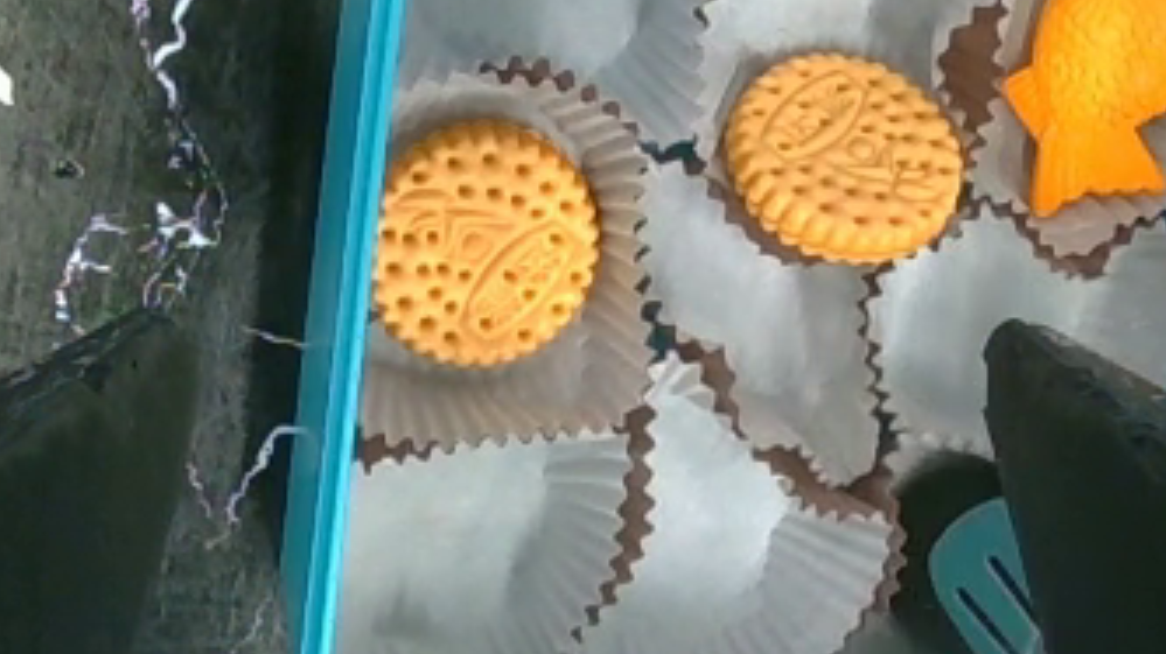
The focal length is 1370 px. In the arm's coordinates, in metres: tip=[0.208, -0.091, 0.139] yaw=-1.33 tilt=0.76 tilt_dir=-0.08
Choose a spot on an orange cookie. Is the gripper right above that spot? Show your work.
Orange cookie: at (488, 232)
Going straight down, the gripper lands at: (427, 186)
Offset right in the picture ~ 0.011 m
Offset up in the picture ~ -0.010 m
Picture right, in the arm's axes = (cos(yaw), sin(yaw)) = (cos(-1.33), sin(-1.33)) = (0.238, -0.971)
Picture up, in the arm's axes = (-sin(yaw), cos(yaw)) = (0.971, 0.238)
Move = offset right * picture right + offset up * picture up = 0.011 * (0.238, -0.971) + (-0.010) * (0.971, 0.238) = (-0.007, -0.013) m
Goal = tip + move = (0.208, -0.091) + (-0.007, -0.013) = (0.201, -0.104) m
Length of the move = sqrt((-0.007)**2 + (-0.013)**2) = 0.015 m
Lined up (within 0.02 m)? 0.015 < 0.02, so yes
